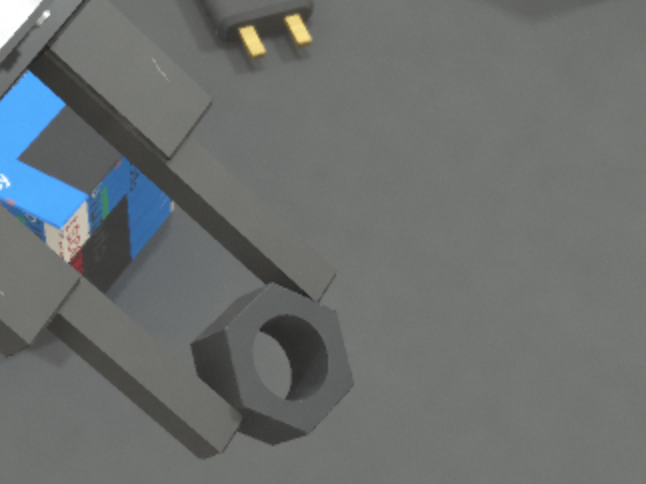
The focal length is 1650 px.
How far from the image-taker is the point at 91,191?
60.5 centimetres

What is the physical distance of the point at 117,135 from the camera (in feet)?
1.27

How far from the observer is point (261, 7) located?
738 millimetres

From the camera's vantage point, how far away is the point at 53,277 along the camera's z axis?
14.22 inches

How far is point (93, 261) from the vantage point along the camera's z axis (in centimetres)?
63.4

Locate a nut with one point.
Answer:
[307, 355]

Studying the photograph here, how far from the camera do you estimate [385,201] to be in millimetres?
697

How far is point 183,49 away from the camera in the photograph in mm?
744
